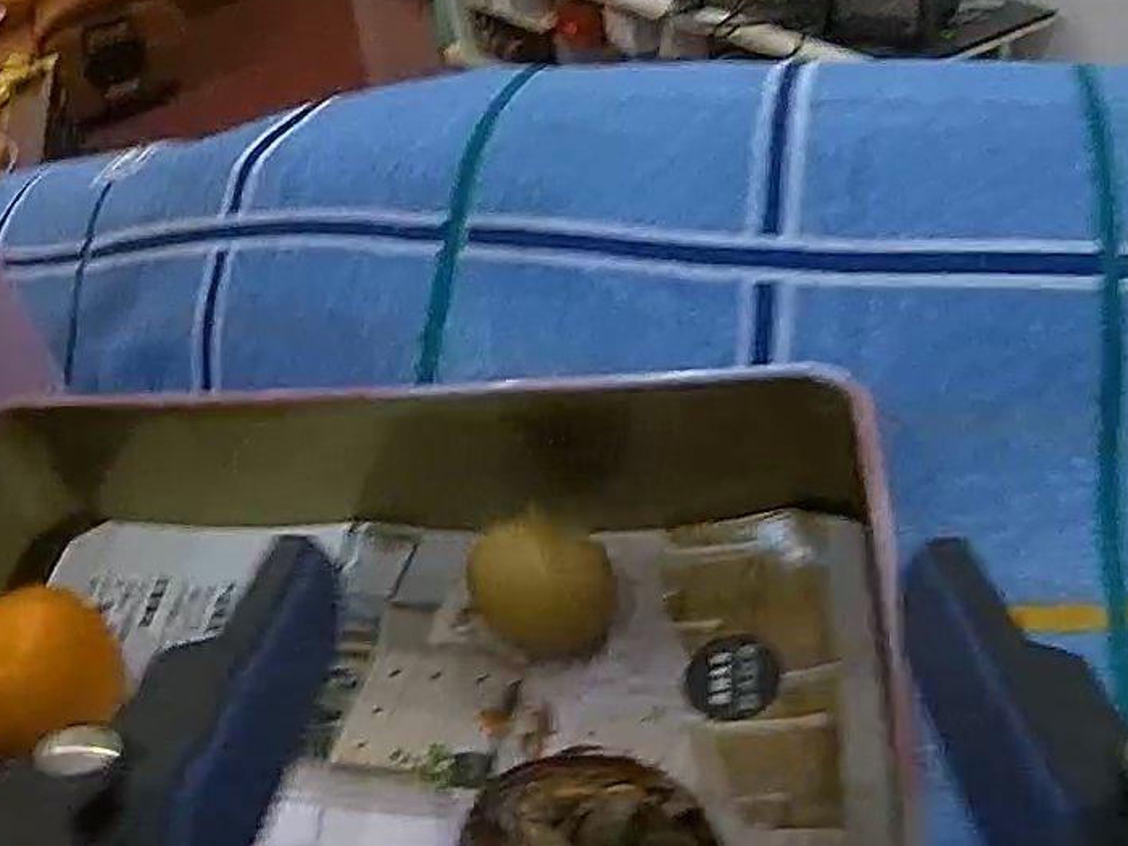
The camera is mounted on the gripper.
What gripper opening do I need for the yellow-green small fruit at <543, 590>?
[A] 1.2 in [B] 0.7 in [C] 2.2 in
A

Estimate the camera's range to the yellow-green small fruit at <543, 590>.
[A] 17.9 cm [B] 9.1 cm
A

